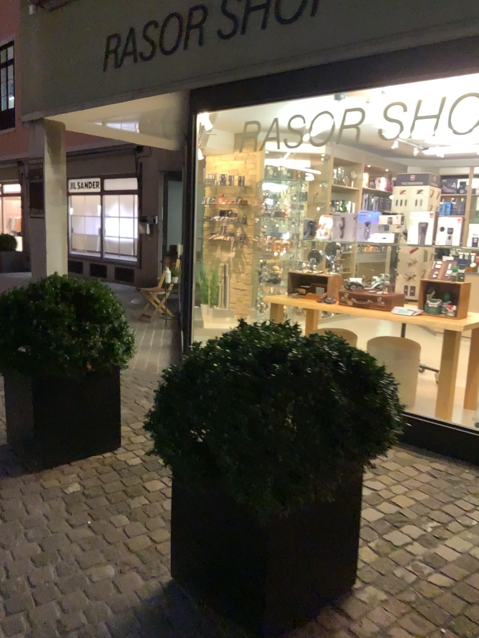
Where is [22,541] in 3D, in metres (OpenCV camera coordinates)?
(-0.90, 0.96, 2.21)

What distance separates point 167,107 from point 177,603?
13.0 ft

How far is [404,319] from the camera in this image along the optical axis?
3.83 m

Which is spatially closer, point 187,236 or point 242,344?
point 242,344

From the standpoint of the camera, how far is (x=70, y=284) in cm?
296

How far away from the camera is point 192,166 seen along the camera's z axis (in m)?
4.43

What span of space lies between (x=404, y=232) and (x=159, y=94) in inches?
93.4

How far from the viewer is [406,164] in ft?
15.1

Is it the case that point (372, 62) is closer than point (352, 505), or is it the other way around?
point (352, 505)

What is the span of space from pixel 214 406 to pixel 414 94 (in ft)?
8.32

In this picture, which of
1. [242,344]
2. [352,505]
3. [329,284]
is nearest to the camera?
[242,344]

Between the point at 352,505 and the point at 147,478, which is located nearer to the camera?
the point at 352,505

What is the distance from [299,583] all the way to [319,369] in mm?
735

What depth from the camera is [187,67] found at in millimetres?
4242

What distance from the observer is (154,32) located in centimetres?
446

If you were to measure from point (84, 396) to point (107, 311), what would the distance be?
0.49 m

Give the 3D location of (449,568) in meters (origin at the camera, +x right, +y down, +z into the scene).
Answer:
(0.83, 1.01, 2.09)

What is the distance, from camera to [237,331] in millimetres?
1807

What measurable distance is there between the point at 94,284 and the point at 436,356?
244 centimetres

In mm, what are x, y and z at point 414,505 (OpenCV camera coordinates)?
(846, 935, 2549)

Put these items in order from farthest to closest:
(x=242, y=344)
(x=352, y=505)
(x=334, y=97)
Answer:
1. (x=334, y=97)
2. (x=352, y=505)
3. (x=242, y=344)

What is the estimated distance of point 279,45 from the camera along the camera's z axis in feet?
11.9

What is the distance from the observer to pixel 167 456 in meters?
1.59
